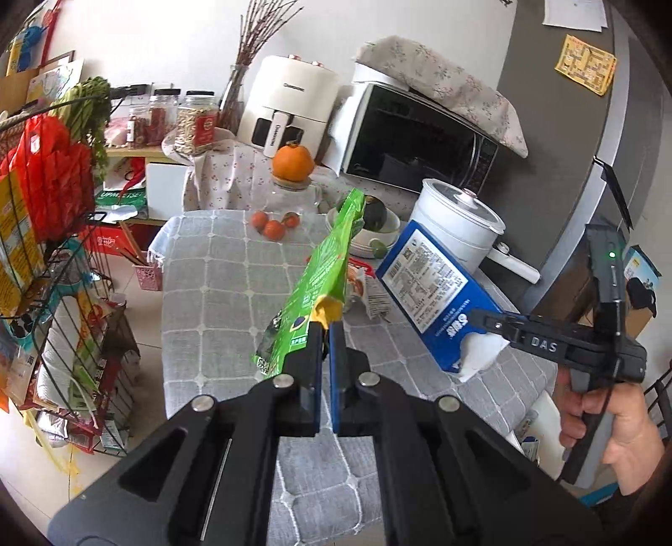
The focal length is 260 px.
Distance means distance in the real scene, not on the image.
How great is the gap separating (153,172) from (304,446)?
27.35 inches

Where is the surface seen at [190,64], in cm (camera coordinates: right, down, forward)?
(-46.6, -69.2, 59.5)

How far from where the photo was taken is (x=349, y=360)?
89mm

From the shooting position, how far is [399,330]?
41.1 cm

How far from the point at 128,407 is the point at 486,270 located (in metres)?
1.136

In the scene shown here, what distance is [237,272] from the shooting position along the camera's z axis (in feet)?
1.335

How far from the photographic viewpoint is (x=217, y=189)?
0.590 metres

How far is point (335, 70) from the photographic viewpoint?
0.684 meters

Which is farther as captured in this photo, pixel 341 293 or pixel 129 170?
pixel 129 170

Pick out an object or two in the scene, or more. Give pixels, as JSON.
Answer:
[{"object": "wire rack", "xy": [63, 294]}]

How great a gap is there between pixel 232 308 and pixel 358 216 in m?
0.241

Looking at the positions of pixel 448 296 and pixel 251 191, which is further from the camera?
pixel 251 191

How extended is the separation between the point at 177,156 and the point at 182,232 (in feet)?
0.824

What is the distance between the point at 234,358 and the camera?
283mm

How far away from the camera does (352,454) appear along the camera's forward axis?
223 millimetres

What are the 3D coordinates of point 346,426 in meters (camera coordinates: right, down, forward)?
(0.006, 0.047, 0.064)

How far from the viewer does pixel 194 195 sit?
581 mm

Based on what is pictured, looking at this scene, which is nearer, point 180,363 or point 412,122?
point 180,363
